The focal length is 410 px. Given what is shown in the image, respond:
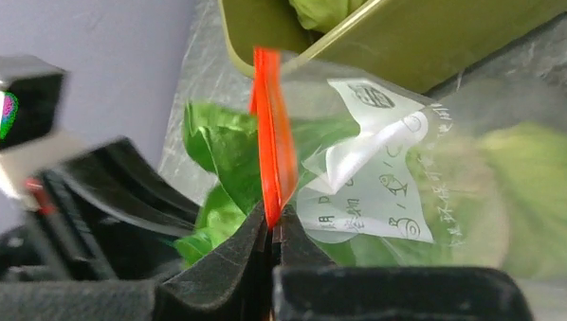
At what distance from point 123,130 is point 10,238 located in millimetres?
473

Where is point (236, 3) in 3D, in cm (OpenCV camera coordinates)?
(-4.0, -13.5, 35.3)

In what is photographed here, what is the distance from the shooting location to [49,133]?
0.235 m

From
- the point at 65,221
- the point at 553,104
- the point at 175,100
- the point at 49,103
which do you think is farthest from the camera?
the point at 175,100

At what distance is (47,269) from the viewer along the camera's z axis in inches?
8.70

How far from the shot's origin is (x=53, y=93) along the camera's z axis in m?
0.226

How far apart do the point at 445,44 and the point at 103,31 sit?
1.813ft

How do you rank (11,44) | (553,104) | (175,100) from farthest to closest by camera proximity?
(175,100) → (11,44) → (553,104)

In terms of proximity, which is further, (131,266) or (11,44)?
(11,44)

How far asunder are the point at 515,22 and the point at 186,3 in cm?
58.9

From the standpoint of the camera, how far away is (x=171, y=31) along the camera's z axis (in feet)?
2.372

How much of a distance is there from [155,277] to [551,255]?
0.225 m

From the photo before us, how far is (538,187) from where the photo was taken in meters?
0.225

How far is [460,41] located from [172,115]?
1.769 feet

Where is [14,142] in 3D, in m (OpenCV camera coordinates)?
(-0.139, -0.009, 0.214)

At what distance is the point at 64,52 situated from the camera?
61.8 centimetres

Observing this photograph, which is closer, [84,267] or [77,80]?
[84,267]

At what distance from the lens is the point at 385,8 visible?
0.228 meters

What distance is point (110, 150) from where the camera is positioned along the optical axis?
233 millimetres

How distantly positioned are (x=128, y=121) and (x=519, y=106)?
1.917ft

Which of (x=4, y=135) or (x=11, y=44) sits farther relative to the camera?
(x=11, y=44)

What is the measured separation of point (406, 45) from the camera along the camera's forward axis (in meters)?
0.275

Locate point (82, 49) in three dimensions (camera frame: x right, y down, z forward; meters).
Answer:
(-0.309, -0.171, 0.636)
